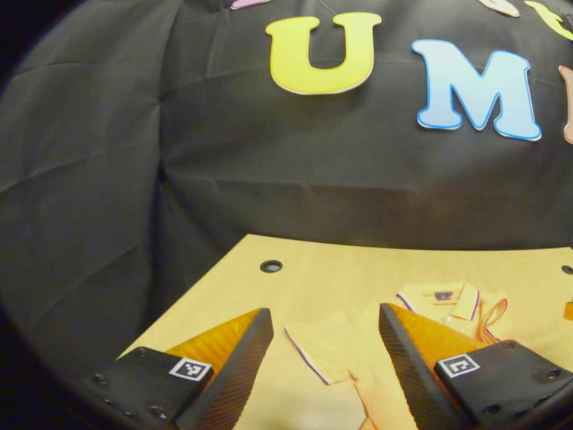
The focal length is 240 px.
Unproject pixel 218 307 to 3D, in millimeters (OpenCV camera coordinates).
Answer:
(-153, 223, 457)

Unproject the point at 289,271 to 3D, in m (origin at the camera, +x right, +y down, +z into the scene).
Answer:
(0.004, 0.161, 0.577)

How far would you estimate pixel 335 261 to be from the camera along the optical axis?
599mm

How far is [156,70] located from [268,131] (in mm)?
696

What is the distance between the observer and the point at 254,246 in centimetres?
70.2

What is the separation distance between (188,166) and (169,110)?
29.4 cm

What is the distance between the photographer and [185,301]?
0.468 m

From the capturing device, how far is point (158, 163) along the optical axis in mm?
853

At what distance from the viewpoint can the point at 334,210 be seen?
26.62 inches

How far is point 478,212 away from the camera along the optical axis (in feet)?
1.676

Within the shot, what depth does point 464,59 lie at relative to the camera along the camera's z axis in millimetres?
378

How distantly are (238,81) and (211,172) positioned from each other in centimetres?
37.0

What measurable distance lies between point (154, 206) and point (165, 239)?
0.174 metres

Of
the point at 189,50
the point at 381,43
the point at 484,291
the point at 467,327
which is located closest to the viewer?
the point at 467,327

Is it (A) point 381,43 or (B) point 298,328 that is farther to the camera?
(A) point 381,43

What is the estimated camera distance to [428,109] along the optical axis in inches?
19.00

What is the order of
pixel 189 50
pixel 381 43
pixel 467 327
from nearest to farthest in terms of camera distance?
pixel 467 327 → pixel 381 43 → pixel 189 50

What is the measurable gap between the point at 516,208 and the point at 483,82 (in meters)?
0.449

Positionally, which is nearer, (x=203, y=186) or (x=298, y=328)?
(x=298, y=328)

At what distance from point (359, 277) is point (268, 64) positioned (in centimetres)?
76.8

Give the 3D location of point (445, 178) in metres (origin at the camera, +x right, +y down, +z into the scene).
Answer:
(0.426, -0.108, 0.520)

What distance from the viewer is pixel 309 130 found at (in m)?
0.633

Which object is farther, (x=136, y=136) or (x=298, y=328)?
(x=136, y=136)
